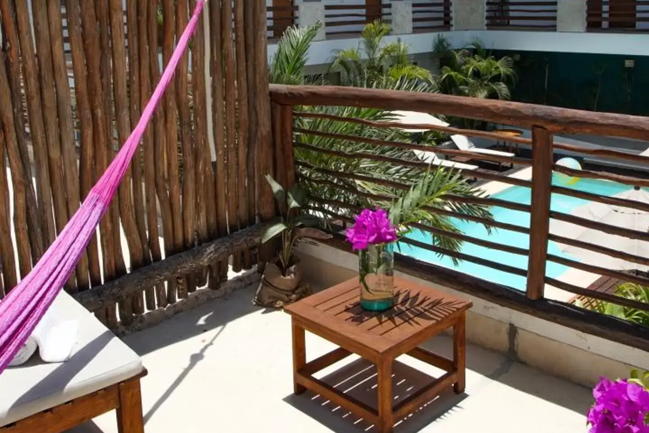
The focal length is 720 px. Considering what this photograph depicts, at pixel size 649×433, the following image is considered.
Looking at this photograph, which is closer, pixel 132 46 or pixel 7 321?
pixel 7 321

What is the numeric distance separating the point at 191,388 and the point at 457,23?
14.5 m

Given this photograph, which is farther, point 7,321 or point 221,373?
point 221,373

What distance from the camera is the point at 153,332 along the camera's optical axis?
149 inches

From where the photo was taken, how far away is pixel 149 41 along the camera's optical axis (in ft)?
11.3

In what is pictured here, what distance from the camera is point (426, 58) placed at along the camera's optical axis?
16.1 m

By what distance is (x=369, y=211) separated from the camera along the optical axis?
3291 mm

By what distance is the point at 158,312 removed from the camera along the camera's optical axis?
3881 millimetres

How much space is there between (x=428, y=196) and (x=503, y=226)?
1.32 ft

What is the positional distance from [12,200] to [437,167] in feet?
6.76

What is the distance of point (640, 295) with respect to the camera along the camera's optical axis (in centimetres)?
514

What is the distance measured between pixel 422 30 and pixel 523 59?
8.50ft

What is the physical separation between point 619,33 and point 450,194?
40.2 feet

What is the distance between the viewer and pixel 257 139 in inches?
163

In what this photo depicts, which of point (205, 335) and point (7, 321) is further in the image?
point (205, 335)

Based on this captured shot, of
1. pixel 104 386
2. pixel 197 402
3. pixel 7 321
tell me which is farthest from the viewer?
pixel 197 402

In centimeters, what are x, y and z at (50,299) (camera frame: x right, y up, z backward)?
(-84, -24, -228)

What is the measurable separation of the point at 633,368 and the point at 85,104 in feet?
8.62

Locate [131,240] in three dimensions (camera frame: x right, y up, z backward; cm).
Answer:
(-96, -11, -363)

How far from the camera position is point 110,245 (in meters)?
3.53

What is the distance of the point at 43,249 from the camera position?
3282mm

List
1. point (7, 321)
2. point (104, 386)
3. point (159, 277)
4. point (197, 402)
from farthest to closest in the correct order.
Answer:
1. point (159, 277)
2. point (197, 402)
3. point (104, 386)
4. point (7, 321)

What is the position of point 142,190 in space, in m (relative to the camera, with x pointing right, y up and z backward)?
(-0.91, 0.14, -3.61)
